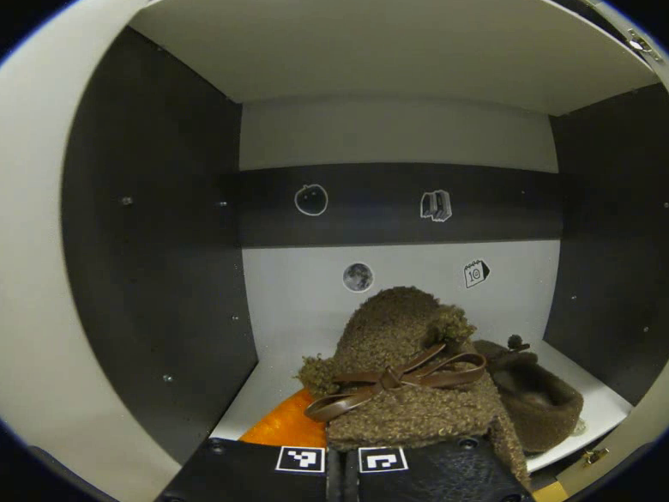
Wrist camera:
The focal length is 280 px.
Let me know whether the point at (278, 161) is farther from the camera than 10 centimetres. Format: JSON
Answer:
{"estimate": true}
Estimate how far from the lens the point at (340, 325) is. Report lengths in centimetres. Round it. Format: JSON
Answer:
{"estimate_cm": 39}
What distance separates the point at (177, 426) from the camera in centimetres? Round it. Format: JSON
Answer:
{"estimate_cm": 17}
